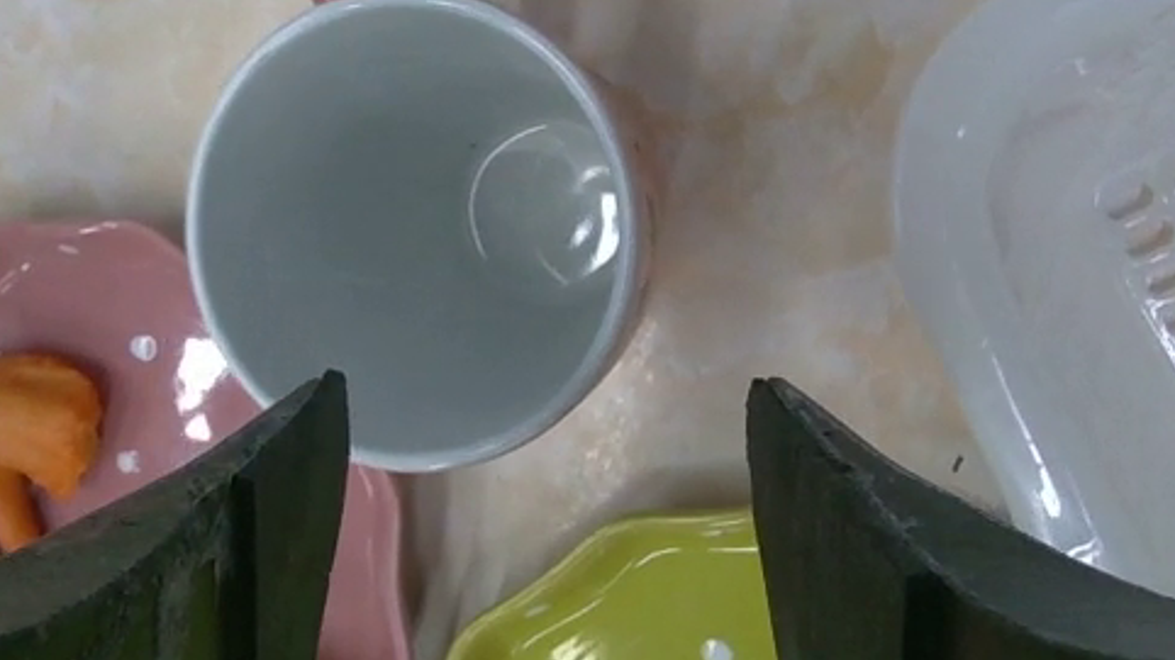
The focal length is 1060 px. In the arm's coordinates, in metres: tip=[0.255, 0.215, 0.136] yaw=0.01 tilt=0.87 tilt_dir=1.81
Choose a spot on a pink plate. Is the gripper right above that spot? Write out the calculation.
Pink plate: at (74, 291)
Going straight down, the gripper lands at: (581, 372)
Error right in the image ≈ -0.172 m
Error up in the image ≈ 0.004 m
Image right, in the arm's axes = (cos(yaw), sin(yaw)) = (cos(0.01), sin(0.01)) = (1.000, 0.010)
Image up, in the arm's axes = (-sin(yaw), cos(yaw)) = (-0.010, 1.000)
Move = error right · image right + error up · image up = -0.172 · (1.000, 0.010) + 0.004 · (-0.010, 1.000) = (-0.172, 0.002) m
New position = tip + move = (0.255, 0.215) + (-0.172, 0.002) = (0.083, 0.217) m
Distance to move = √((-0.172)² + 0.002²) = 0.172 m
Lined up (within 0.02 m)? 0.172 ≥ 0.02, so no
